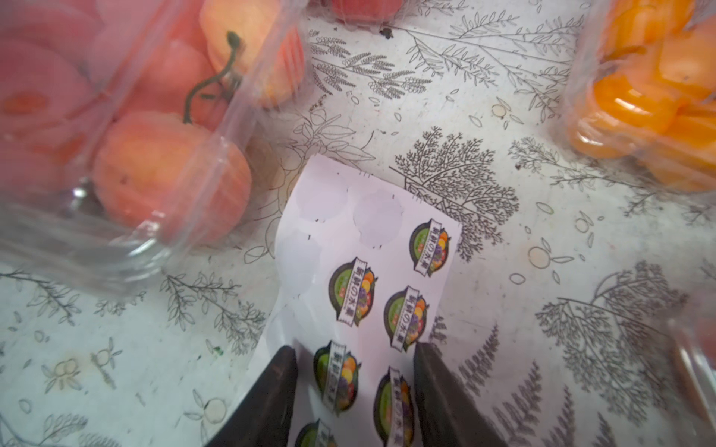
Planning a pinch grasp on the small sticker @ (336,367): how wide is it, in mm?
15 mm

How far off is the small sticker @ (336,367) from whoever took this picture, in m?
0.085 m

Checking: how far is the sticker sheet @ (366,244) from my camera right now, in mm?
97 mm

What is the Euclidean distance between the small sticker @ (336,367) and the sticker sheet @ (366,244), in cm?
4.1 cm

